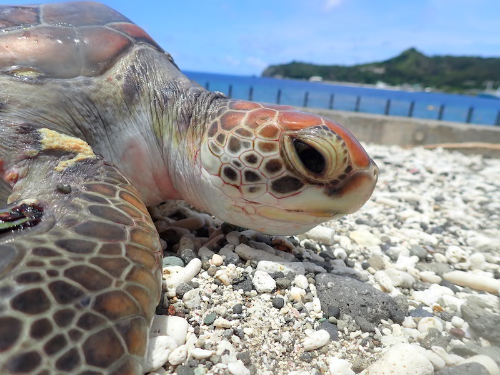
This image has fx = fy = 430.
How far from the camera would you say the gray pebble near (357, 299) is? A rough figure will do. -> It's 0.25 m away.
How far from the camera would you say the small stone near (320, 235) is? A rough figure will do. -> It's 0.34 m away.
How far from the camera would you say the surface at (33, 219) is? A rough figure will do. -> It's 0.21 m away.
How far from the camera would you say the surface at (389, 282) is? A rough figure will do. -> It's 0.29 m away.
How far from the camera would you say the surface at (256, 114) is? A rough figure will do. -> It's 0.27 m away.
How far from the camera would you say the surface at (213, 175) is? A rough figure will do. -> It's 0.27 m away.
